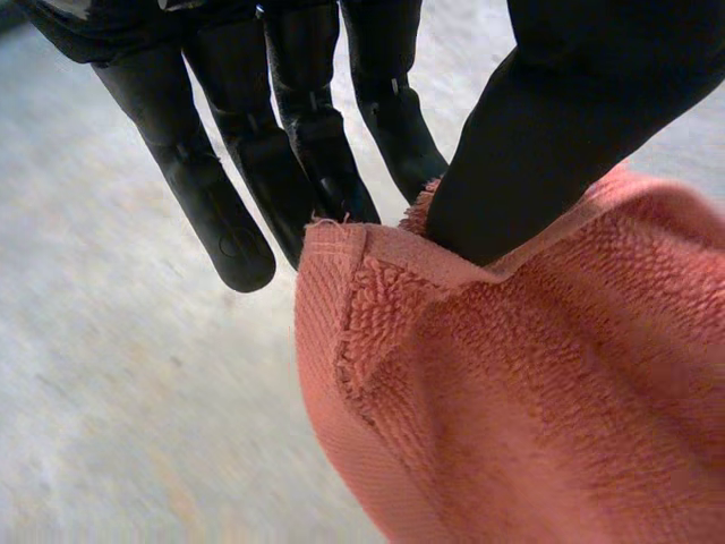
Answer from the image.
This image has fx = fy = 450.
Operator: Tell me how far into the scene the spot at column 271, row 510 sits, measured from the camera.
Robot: 473 mm
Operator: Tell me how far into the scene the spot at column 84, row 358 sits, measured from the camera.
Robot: 566 mm
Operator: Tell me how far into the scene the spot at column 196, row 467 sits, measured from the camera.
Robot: 500 mm
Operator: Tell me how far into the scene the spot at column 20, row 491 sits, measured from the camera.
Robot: 493 mm
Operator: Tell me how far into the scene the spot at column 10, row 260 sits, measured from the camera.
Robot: 641 mm
